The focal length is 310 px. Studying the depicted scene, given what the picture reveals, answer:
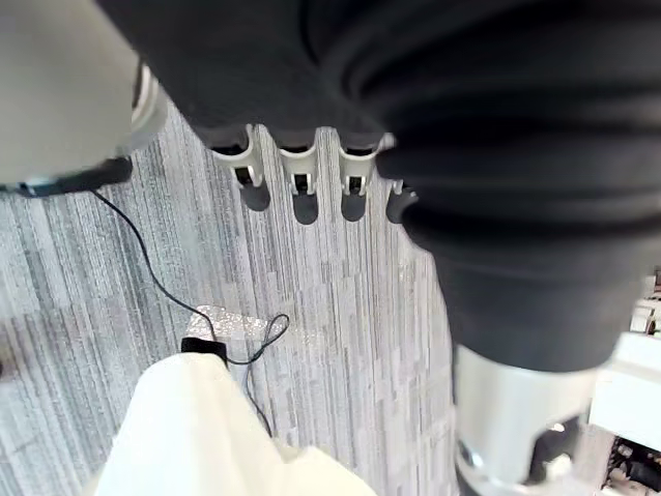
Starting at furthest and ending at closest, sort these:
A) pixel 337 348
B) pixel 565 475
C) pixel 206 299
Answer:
pixel 337 348, pixel 206 299, pixel 565 475

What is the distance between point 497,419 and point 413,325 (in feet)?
3.744

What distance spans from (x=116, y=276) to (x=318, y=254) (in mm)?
440

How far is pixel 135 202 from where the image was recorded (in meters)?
0.572

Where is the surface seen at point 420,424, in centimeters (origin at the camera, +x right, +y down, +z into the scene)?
(35.9, 70.4, 123.1)

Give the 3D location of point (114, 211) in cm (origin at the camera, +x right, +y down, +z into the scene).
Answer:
(-36.8, -6.1, 55.5)

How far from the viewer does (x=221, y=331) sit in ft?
2.266

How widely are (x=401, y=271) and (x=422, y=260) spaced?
11.9cm

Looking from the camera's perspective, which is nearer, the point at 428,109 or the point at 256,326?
the point at 428,109

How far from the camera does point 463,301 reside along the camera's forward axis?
0.063 metres

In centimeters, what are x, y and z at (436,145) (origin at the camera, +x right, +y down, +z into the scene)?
(1.8, -1.7, 5.4)

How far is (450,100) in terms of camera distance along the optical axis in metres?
0.051

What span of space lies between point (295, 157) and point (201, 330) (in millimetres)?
608

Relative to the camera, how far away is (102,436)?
56.9cm

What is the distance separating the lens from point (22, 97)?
11.2cm

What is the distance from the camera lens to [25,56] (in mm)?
104

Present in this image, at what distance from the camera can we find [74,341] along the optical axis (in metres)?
0.537

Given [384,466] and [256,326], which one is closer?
[256,326]

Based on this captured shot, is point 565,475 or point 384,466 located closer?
point 565,475

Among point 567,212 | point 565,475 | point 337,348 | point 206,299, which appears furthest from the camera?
point 337,348

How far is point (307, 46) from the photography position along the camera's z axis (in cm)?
6.2

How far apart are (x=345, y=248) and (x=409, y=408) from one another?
0.721 meters

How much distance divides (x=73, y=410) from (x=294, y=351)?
44.3 centimetres
